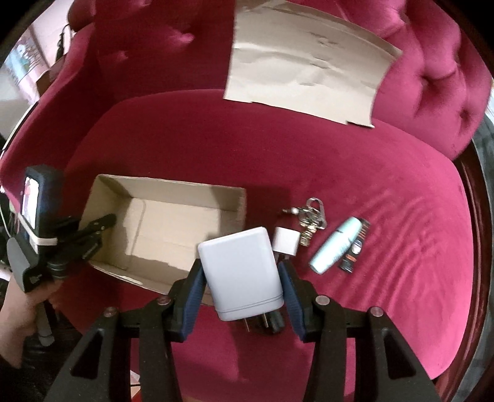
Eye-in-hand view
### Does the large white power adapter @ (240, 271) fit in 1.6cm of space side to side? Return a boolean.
False

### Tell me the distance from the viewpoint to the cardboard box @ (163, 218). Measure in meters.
0.246m.

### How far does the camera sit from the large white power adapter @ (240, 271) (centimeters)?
10.3cm.

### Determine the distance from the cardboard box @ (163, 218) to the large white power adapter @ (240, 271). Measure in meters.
0.183m.

